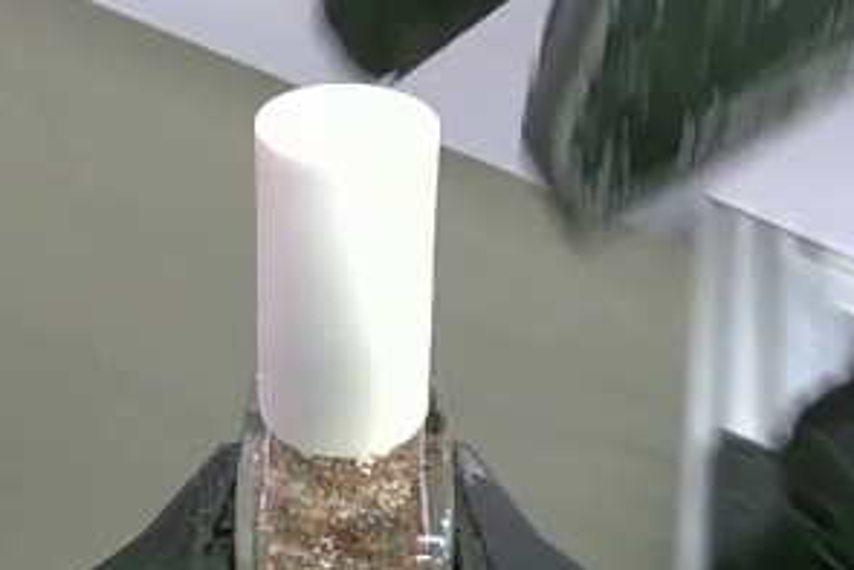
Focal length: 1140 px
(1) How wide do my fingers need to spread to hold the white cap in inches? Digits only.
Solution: 0.6
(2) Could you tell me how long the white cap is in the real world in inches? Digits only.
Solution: 1.3
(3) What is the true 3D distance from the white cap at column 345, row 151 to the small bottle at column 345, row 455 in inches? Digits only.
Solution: 1.2
